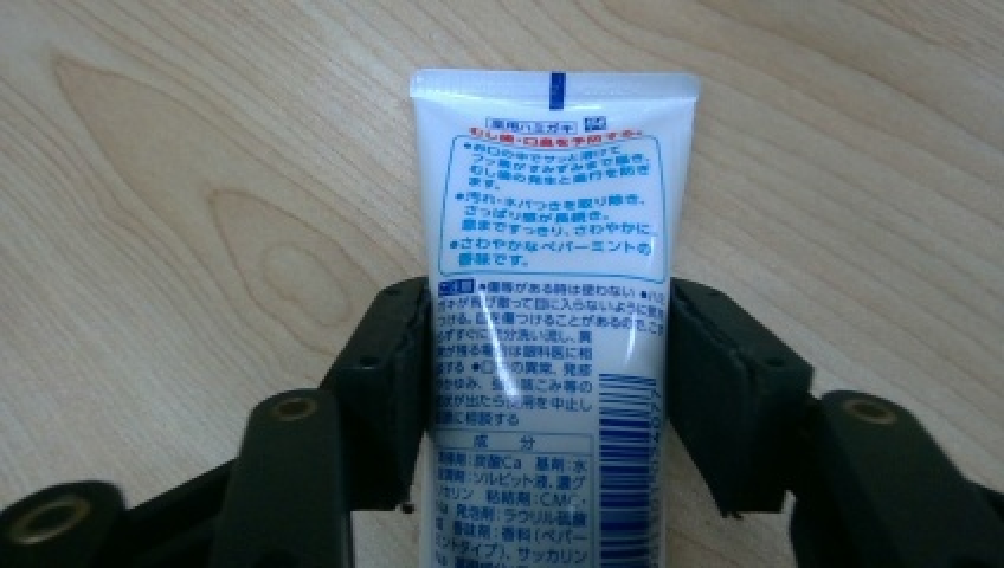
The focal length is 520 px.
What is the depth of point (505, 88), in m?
0.096
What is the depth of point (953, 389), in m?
0.105
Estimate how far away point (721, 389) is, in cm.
7.1
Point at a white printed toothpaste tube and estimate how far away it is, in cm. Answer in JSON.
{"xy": [555, 147], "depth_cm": 8.9}
